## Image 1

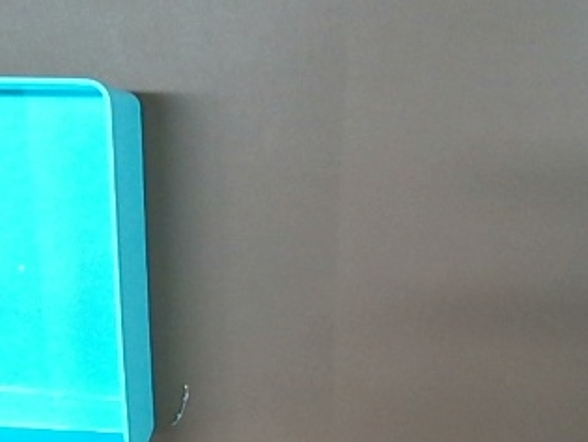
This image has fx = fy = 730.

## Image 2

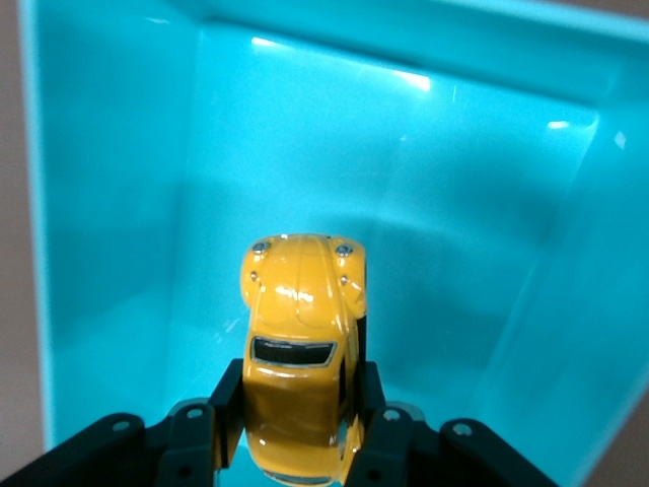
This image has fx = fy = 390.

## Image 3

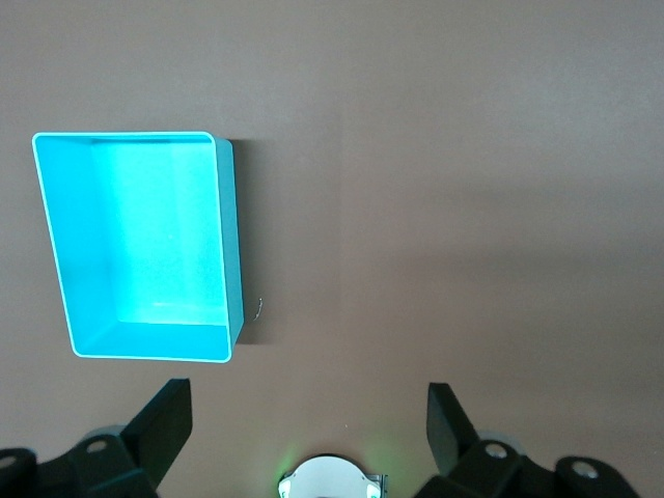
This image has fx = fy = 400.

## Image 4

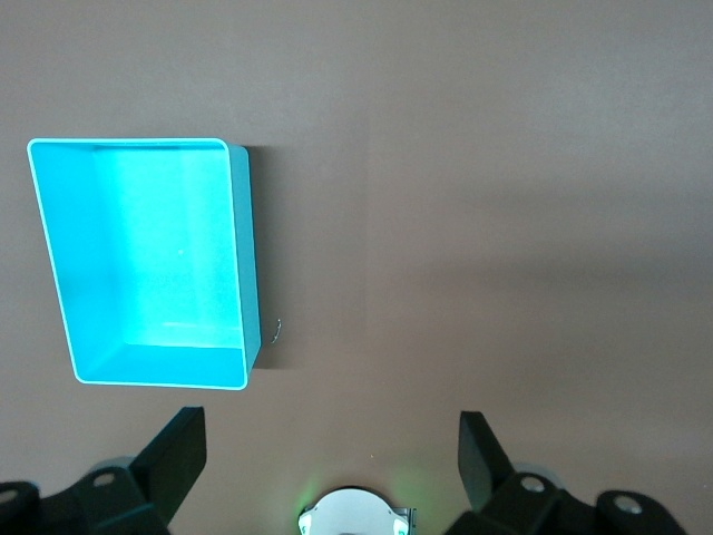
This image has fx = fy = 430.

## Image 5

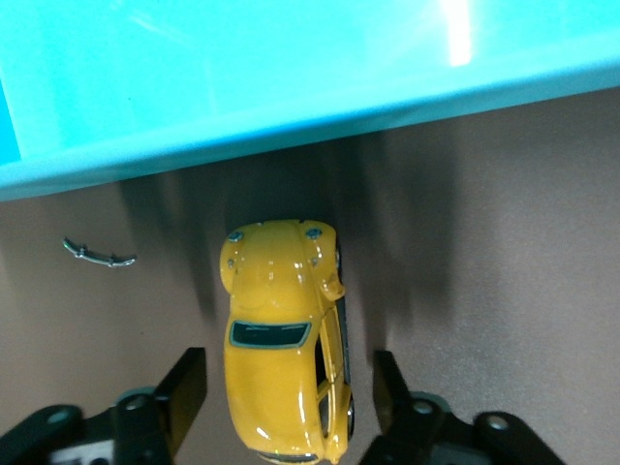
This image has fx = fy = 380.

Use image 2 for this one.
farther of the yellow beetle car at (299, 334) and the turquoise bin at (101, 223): turquoise bin
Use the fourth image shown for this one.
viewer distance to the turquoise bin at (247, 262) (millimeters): 594
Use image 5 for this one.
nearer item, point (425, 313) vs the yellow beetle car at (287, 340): yellow beetle car at (287, 340)
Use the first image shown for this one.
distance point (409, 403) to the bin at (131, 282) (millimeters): 261
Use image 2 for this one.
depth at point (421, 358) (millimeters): 264
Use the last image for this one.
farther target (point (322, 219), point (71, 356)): point (71, 356)
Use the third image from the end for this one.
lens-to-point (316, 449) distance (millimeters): 737
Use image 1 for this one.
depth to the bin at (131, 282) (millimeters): 580
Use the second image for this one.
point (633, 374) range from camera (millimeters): 151
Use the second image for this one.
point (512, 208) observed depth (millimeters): 221
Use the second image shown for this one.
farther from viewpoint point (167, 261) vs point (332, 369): point (167, 261)
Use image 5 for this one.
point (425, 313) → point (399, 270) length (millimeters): 21
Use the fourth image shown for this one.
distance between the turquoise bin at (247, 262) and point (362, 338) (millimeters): 204
